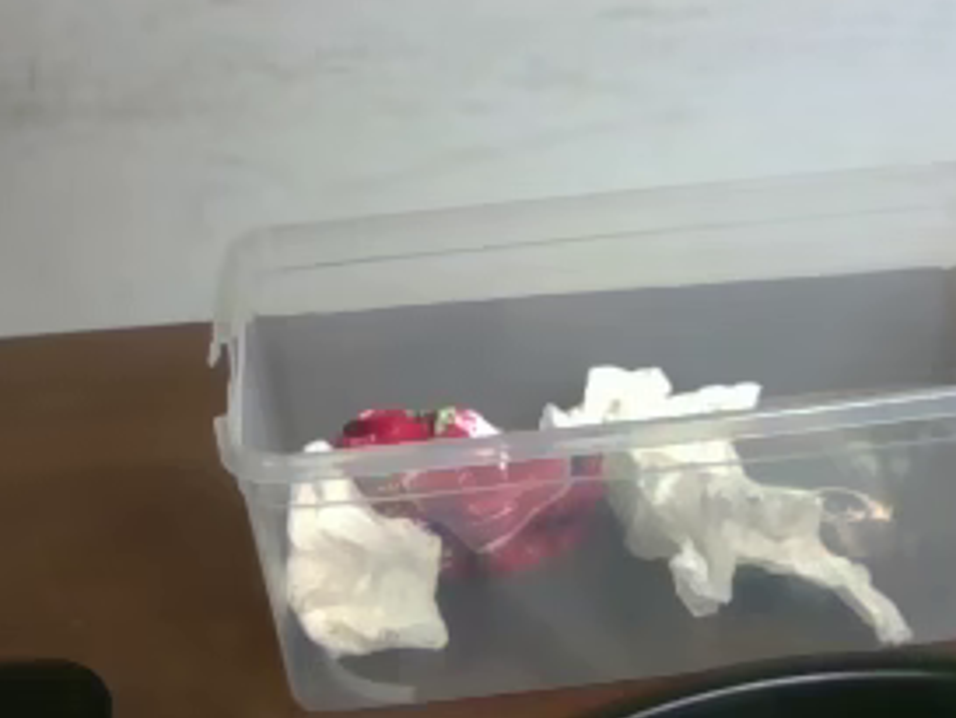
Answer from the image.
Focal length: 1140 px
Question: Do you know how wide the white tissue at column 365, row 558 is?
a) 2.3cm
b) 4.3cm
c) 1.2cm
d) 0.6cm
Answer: b

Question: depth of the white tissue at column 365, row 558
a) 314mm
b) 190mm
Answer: a

